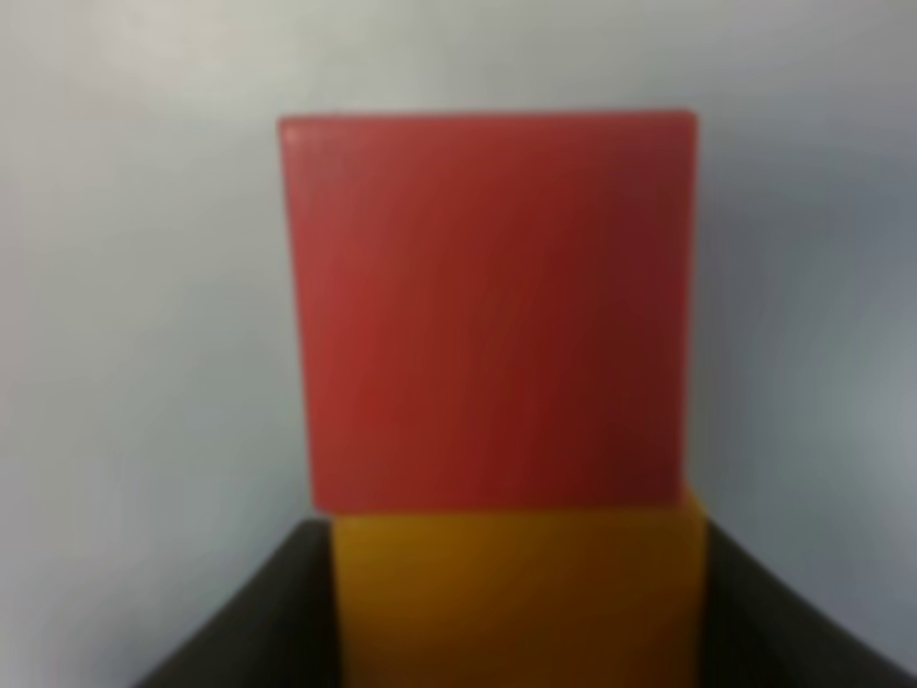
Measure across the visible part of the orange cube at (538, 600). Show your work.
Physical size: about 4.2 cm
Edges: (338, 611), (703, 591)
Size in pixels = sqrt((703 - 338)^2 + (611 - 591)^2) = 366 px
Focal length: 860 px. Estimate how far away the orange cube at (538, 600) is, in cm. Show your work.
Distance from the camera = focal length * physical size / size in pixels = 860 * 4.2 / 366 = 9.9 cm
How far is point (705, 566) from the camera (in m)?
0.099
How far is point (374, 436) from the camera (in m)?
0.093
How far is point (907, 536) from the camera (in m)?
0.132
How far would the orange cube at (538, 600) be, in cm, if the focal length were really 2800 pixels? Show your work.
Distance from the camera = focal length * physical size / size in pixels = 2800 * 4.2 / 366 = 32.1 cm
